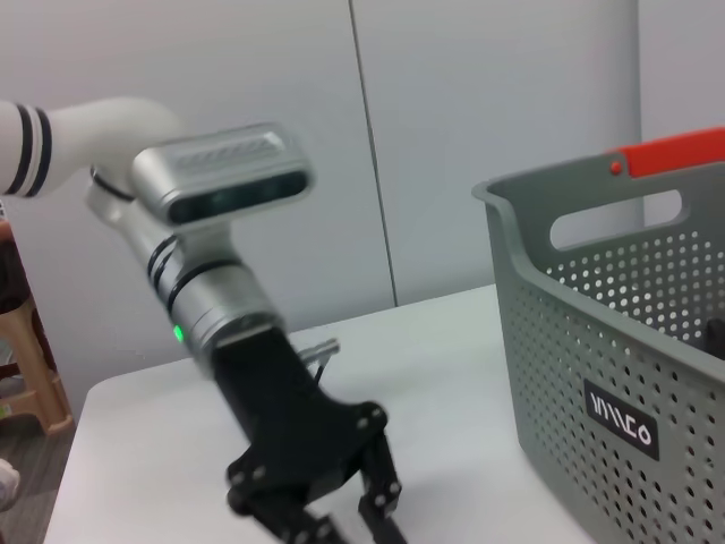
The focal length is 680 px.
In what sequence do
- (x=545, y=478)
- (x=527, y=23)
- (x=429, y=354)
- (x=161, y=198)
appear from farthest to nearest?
(x=527, y=23) > (x=429, y=354) > (x=545, y=478) > (x=161, y=198)

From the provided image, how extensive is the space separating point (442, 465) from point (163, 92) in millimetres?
483

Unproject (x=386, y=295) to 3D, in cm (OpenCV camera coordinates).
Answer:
(2.3, 2.6, 85.2)

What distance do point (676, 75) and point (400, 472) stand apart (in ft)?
1.771

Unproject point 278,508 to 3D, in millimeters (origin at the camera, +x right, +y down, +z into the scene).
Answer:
(-46, 120, 353)

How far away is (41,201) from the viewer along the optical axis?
0.741 metres

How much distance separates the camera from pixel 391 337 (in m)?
0.738

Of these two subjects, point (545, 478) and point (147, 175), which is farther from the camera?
point (545, 478)

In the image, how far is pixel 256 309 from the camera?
43.1cm

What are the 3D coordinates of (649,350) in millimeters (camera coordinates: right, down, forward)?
(118, 32, 290)

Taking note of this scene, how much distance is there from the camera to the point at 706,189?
521mm

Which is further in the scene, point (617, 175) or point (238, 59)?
point (238, 59)

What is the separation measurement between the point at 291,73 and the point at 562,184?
37.4cm

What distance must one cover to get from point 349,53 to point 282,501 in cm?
53.8

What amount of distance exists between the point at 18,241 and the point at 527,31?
0.611 metres

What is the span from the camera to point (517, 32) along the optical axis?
786 mm

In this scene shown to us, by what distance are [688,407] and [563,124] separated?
607 millimetres

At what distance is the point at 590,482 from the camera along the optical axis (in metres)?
0.383

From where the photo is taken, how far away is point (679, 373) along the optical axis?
11.07 inches

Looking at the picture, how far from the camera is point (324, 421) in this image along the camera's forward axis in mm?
383

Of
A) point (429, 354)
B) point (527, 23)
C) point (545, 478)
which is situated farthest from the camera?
point (527, 23)

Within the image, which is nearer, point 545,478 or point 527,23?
point 545,478

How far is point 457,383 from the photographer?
2.032 feet
